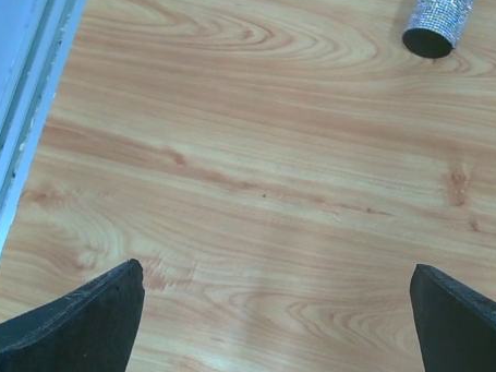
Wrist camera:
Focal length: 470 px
1. Where is the grey cylinder left-right relative to the gripper fingers, and how far? (Unit: cm)
11.4 right
2. Still short of the grey cylinder after the jaws advance 50 cm straight ahead?
no
